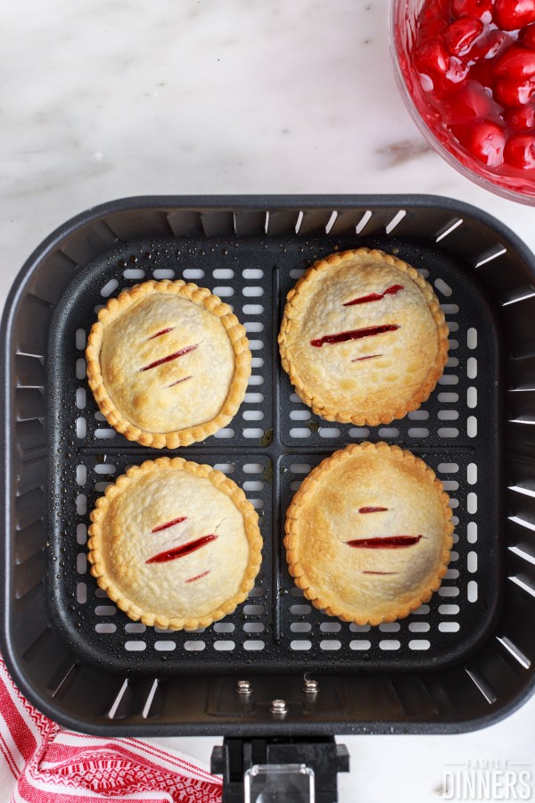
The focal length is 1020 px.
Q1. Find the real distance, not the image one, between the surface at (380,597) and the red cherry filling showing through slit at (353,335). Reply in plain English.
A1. The distance is about 5 inches.

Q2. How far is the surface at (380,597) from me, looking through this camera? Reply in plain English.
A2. Roughly 19 inches.

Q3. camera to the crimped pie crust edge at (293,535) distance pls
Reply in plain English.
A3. About 19 inches from the camera.

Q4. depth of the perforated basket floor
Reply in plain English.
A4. The depth is 20 inches.

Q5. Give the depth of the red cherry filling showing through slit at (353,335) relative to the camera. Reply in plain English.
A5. I'd say 19 inches.

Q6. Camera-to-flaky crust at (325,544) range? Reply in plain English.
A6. Somewhere near 19 inches.

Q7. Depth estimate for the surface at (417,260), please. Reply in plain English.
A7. 20 inches or so.

